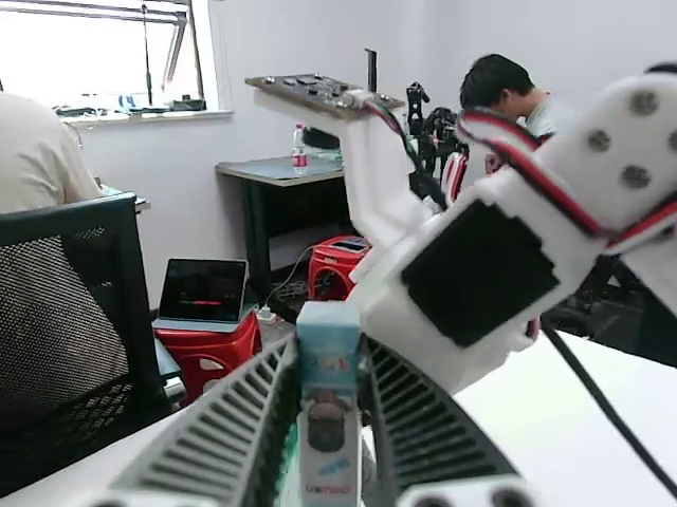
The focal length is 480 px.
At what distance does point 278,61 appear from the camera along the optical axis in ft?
8.786

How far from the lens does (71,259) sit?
2.079ft

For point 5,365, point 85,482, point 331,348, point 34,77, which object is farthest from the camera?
point 34,77

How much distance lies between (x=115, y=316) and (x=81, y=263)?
8.9 centimetres

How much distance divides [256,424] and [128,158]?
7.656 feet

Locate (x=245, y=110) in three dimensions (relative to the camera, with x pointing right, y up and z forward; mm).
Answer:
(-495, 771, 2560)

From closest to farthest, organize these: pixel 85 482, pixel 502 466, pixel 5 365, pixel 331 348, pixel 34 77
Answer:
pixel 502 466, pixel 331 348, pixel 85 482, pixel 5 365, pixel 34 77

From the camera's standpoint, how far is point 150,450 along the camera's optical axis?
0.085 m

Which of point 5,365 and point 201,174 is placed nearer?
point 5,365

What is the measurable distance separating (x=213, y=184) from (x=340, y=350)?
2464 millimetres

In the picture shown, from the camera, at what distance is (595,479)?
41.4cm

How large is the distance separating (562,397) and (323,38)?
274.9 cm

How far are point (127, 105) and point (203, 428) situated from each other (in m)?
2.620

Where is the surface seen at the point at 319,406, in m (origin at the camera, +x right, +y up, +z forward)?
(-0.005, -0.041, 0.128)

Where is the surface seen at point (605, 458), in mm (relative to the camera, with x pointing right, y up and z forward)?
(244, -187, 437)

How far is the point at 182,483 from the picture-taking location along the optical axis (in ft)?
0.259

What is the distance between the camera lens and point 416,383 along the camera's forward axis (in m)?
0.105

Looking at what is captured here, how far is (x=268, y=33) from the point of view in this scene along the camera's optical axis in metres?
2.613

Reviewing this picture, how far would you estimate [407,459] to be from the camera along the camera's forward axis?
0.084m

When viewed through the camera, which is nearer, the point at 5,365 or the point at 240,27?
the point at 5,365

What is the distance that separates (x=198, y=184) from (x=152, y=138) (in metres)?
0.301

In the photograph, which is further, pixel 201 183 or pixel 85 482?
pixel 201 183

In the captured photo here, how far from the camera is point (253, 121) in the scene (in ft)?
8.493
